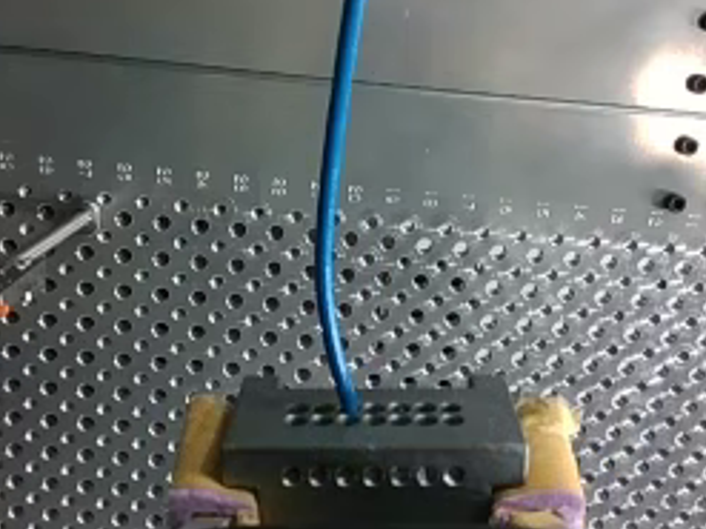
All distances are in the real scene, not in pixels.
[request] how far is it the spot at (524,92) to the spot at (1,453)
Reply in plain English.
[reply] They're about 35.3 cm apart.
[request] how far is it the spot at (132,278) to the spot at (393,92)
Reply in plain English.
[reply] They're about 17.1 cm apart.
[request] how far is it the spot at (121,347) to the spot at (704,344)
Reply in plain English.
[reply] They're about 32.5 cm apart.
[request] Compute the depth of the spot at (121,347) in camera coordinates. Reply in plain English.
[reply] Somewhere near 47.8 cm.
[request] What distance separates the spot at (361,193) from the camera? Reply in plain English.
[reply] Maybe 45.5 cm.
